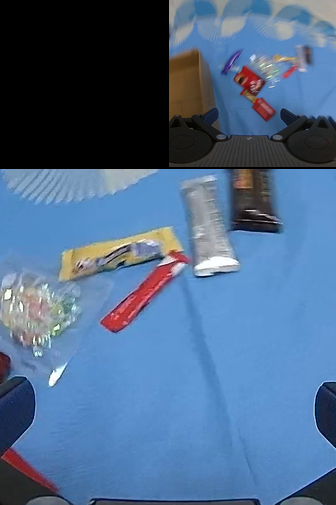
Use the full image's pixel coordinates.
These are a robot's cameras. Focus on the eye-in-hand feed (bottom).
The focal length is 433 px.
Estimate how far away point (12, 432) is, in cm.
11.4
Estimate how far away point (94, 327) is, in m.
0.384
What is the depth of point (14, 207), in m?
0.543
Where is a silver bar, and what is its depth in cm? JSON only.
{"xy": [208, 227], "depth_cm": 44.3}
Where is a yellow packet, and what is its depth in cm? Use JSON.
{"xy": [119, 253], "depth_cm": 42.8}
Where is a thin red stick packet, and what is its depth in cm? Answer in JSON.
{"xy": [145, 299], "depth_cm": 39.3}
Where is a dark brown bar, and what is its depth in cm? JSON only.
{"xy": [253, 196], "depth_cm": 45.8}
